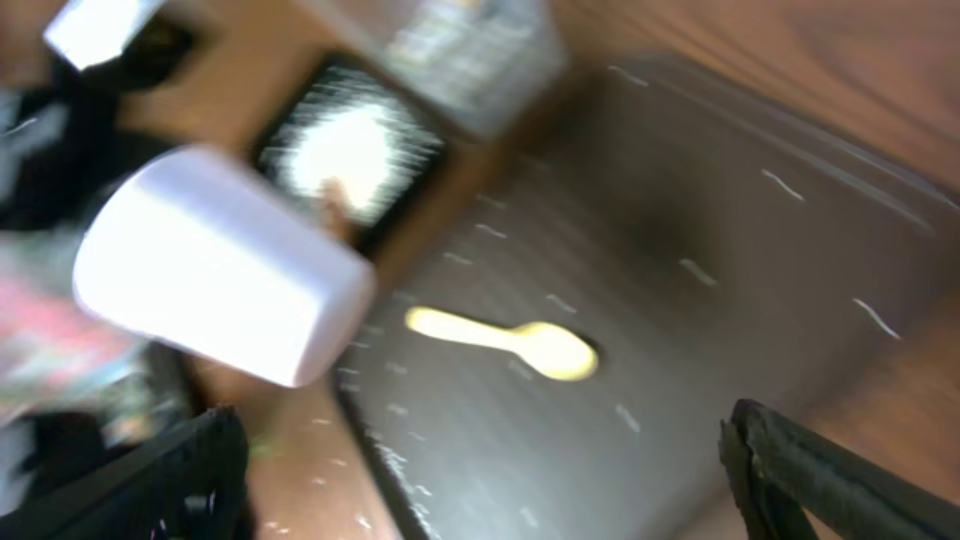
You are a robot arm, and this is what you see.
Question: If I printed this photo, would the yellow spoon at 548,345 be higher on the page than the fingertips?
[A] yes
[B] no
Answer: [A] yes

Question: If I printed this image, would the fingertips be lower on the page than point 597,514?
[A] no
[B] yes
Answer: [A] no

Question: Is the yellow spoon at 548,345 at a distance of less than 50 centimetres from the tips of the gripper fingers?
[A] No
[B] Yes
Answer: [B] Yes

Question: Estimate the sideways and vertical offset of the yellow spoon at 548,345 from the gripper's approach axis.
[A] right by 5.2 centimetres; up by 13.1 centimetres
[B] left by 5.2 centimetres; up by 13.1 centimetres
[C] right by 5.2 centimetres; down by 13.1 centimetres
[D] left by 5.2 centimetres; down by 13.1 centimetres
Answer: [C] right by 5.2 centimetres; down by 13.1 centimetres

